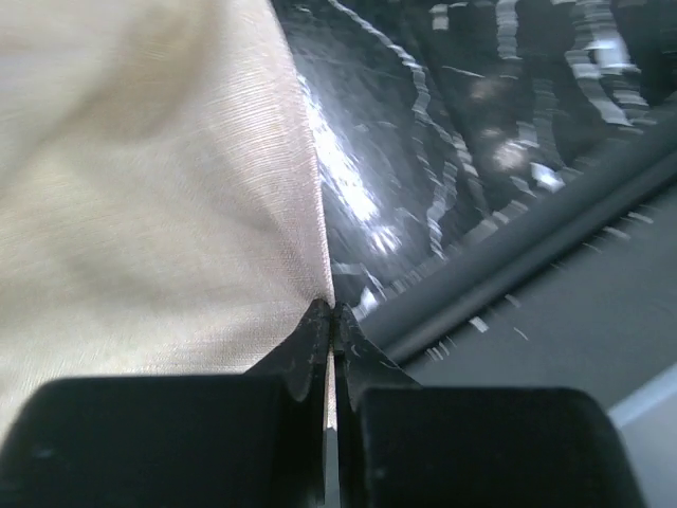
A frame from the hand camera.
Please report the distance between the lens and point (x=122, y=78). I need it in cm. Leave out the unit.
13.5

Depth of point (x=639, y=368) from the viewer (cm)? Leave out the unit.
25.0

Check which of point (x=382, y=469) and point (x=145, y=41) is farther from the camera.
point (x=145, y=41)

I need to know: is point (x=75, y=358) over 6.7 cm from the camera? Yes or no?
Yes

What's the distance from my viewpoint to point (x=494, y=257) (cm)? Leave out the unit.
20.3

